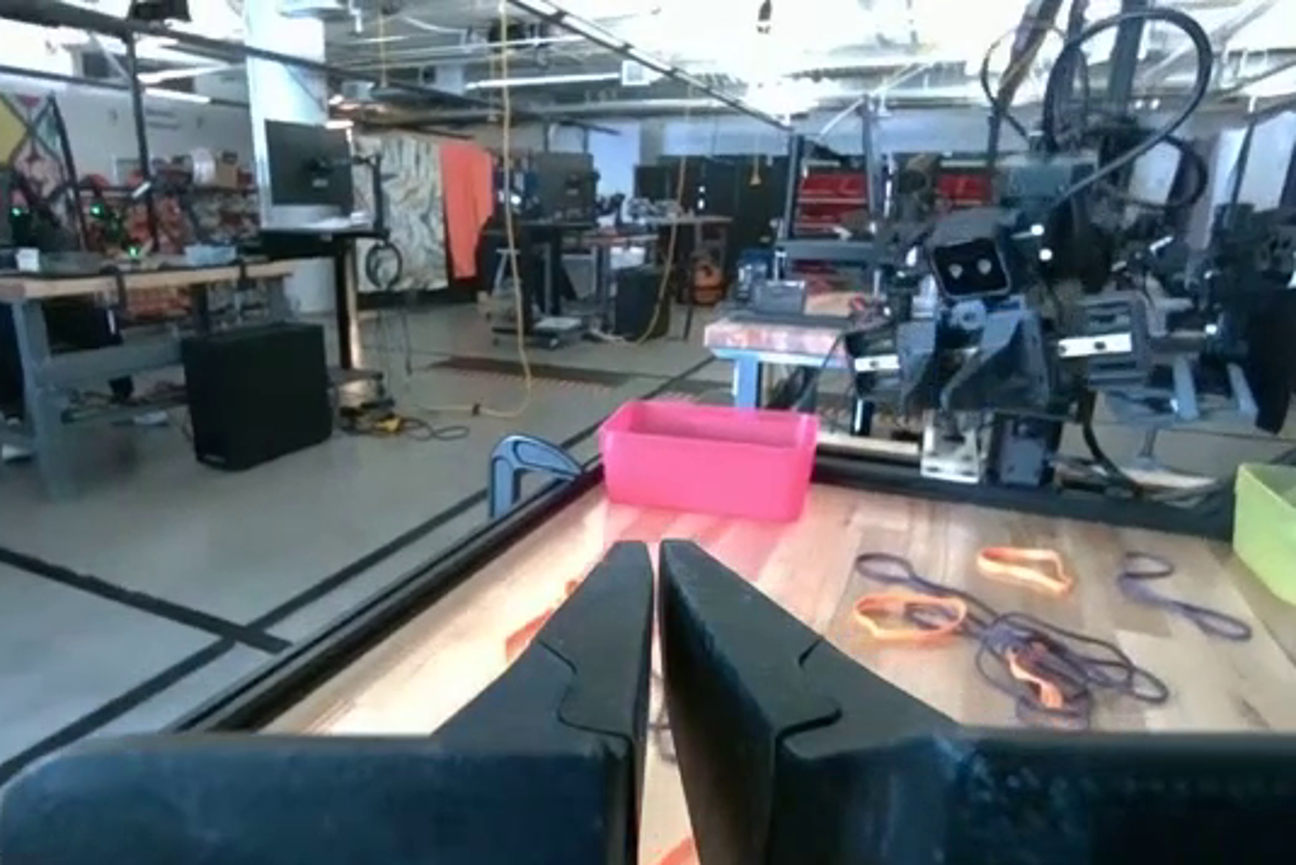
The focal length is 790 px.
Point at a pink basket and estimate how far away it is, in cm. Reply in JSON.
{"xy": [698, 459], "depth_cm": 65.8}
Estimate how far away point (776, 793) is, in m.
0.060
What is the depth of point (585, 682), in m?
0.066
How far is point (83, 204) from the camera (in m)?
3.477
